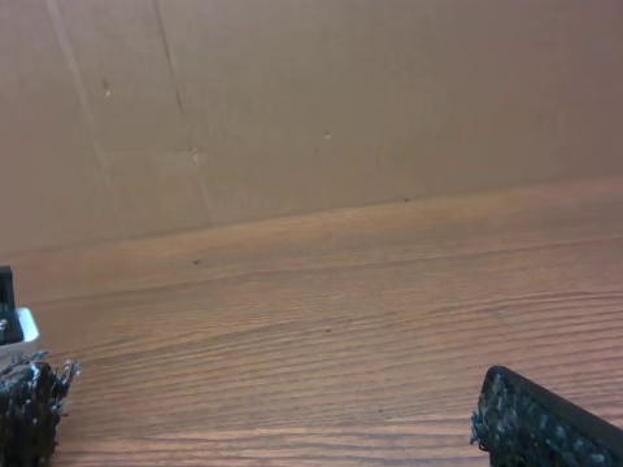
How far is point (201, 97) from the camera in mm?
562

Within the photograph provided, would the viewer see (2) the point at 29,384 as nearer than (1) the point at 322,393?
Yes

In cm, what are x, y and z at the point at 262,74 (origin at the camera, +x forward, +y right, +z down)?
(54.9, -6.5, -20.9)

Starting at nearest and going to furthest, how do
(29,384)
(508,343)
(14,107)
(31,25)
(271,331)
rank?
(29,384)
(508,343)
(271,331)
(31,25)
(14,107)

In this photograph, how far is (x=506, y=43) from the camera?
0.532 m

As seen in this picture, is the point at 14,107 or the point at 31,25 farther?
the point at 14,107

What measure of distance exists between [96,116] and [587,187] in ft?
2.186

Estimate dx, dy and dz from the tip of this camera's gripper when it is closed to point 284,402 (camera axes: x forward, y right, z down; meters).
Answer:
(0.226, -0.013, 0.095)

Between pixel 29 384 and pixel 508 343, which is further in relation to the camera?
pixel 508 343

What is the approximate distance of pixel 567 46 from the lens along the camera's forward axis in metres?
0.532

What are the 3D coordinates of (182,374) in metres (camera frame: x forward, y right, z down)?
(0.360, -0.113, 0.123)

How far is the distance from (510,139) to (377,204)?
0.194 metres

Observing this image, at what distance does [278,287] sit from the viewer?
46.1 cm

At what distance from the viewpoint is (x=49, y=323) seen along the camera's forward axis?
1.513 ft

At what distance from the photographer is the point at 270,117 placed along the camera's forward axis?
57.3 cm

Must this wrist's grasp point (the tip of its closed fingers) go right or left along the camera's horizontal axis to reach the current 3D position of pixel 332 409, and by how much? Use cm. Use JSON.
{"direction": "right", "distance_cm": 2.3}

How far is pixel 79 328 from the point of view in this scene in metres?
0.445

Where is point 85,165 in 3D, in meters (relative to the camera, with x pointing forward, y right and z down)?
(0.602, -0.338, -0.102)

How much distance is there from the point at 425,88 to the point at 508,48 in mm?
105

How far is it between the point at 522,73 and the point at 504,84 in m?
0.024

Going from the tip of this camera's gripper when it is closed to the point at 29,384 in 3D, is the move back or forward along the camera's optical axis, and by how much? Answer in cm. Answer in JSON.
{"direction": "back", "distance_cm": 1.8}

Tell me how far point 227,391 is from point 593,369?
270mm

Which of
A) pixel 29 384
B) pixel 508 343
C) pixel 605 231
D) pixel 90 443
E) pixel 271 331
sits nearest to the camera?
pixel 29 384

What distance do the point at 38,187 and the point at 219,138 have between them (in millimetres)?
301

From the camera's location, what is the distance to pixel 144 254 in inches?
23.04

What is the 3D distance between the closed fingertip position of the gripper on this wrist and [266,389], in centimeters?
25.7

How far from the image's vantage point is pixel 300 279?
47.2cm
